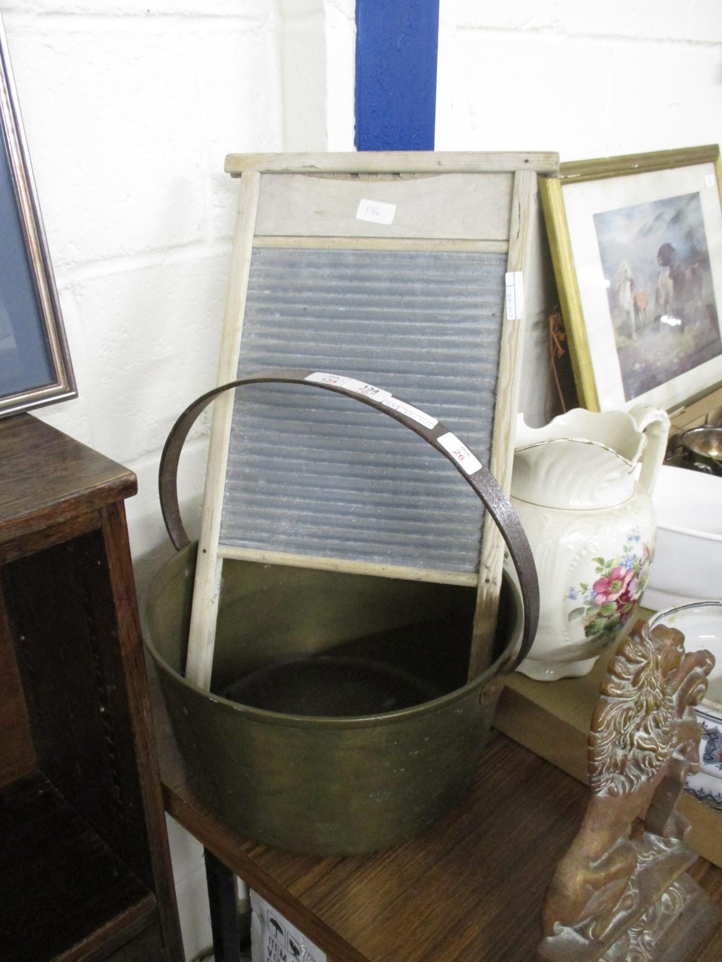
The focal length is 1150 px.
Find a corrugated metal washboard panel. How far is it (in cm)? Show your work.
Position in the image: (348, 442)
Edges: (327, 557), (399, 251)
Size in the image = √((399 − 327)² + (557 − 251)²) = 314 px
Real size ≈ 28.3 cm
Depth = focal length × real size / size in the image = 1150 × 28.3 / 314 = 103.6 cm
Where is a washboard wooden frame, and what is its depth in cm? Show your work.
Position in the image: (302, 228)
Edges: (205, 686), (413, 155)
Size in the image = √((413 − 205)² + (686 − 155)²) = 570 px
Real size ≈ 51.4 cm
Depth = focal length × real size / size in the image = 1150 × 51.4 / 570 = 103.7 cm
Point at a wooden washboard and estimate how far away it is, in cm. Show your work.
Position in the image: (378, 325)
Edges: (205, 687), (421, 152)
Size in the image = √((421 − 205)² + (687 − 152)²) = 577 px
Real size ≈ 52.0 cm
Depth = focal length × real size / size in the image = 1150 × 52.0 / 577 = 103.6 cm
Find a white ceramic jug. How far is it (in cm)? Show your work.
Position in the image: (586, 527)
Edges: (571, 673), (600, 414)
Size in the image = √((600 − 571)² + (673 − 414)²) = 261 px
Real size ≈ 24.1 cm
Depth = focal length × real size / size in the image = 1150 × 24.1 / 261 = 106.2 cm
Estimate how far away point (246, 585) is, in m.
1.13
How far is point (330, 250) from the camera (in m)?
1.04
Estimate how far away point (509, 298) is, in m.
1.00
